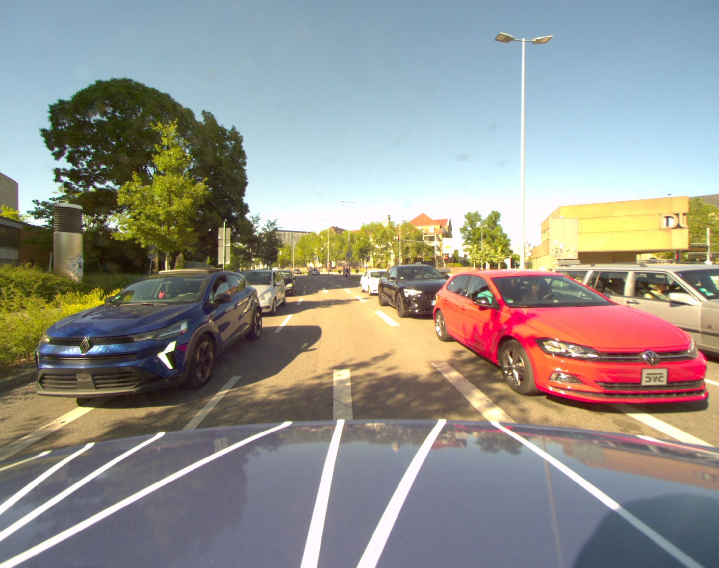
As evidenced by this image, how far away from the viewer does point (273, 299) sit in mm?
9955

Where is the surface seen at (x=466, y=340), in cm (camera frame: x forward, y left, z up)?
(485, -165, -88)

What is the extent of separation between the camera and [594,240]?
30499mm

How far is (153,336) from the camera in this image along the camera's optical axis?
11.0ft

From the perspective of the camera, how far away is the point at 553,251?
12168 millimetres

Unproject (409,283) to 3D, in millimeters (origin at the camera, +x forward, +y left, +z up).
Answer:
(9758, -1546, 33)

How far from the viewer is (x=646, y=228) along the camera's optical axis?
95.2 ft

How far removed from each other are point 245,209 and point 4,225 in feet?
56.7

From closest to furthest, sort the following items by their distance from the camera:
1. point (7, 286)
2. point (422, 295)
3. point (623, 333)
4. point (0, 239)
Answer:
point (623, 333) < point (422, 295) < point (7, 286) < point (0, 239)

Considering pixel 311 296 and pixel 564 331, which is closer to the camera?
pixel 564 331

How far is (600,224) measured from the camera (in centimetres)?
3025

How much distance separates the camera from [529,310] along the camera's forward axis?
4985 millimetres

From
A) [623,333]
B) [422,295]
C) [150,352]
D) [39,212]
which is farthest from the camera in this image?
[39,212]

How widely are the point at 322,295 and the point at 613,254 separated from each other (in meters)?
32.4

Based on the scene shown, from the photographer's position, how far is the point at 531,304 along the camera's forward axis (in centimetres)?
502

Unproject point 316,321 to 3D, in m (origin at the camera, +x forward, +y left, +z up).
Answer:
(9.54, 1.43, -1.20)

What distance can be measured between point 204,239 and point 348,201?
1018 inches

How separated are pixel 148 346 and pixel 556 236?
1361cm

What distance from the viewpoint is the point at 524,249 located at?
1441cm

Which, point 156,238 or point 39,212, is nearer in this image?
point 156,238

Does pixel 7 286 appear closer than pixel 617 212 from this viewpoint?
Yes

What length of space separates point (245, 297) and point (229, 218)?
29456mm

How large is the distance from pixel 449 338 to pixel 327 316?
566cm
